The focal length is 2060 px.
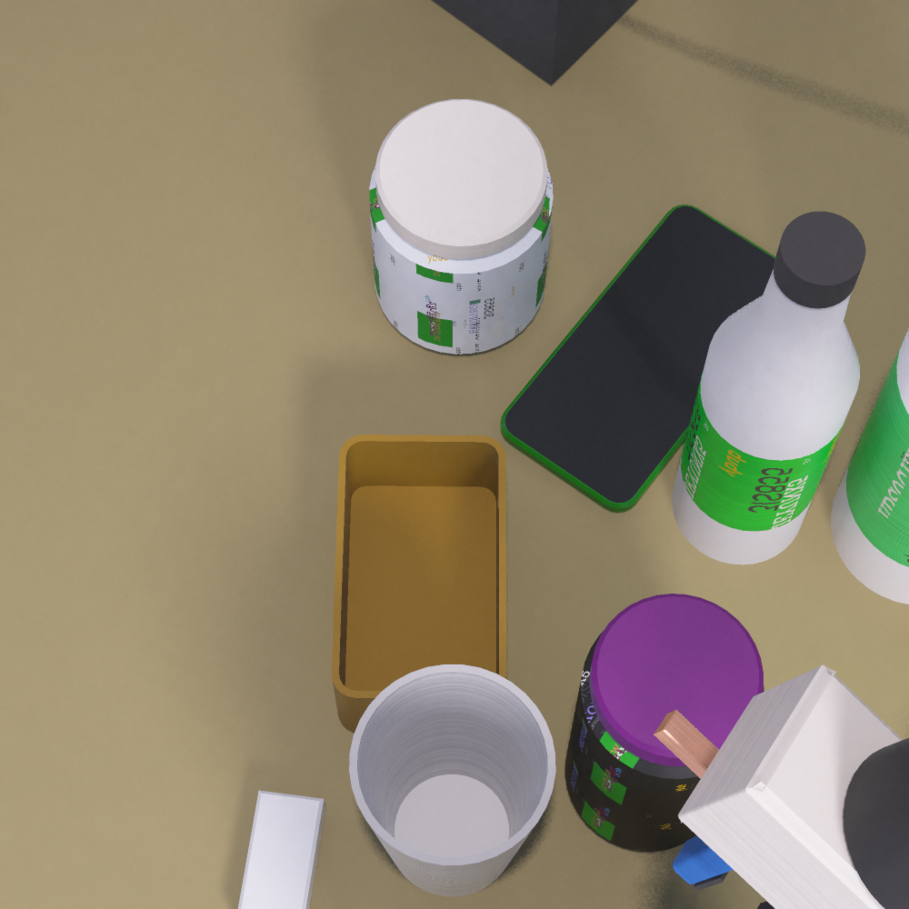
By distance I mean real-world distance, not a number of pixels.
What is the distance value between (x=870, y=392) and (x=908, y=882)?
0.45m

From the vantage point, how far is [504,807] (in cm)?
87.1

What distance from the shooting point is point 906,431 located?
31.34 inches

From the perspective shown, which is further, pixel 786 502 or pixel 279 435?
pixel 279 435

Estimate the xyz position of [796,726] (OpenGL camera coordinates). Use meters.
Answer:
(0.094, -0.075, -0.566)

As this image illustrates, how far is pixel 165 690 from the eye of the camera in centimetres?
89.8

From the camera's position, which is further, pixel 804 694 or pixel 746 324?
pixel 746 324

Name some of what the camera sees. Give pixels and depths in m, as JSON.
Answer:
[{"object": "jar", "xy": [460, 225], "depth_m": 0.876}, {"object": "cup", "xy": [452, 774], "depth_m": 0.879}]

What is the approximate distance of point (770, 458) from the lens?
0.82 m

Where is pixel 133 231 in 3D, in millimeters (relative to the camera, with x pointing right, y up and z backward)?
(-155, 107, -992)

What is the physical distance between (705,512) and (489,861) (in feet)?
0.65

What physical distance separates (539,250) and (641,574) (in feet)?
0.50

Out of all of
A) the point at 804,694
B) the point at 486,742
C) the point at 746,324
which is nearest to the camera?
the point at 804,694

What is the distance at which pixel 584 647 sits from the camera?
0.91 metres

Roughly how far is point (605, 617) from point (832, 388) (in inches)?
6.99

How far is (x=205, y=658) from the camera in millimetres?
904

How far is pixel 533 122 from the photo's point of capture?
1018 millimetres

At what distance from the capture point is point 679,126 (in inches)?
40.05
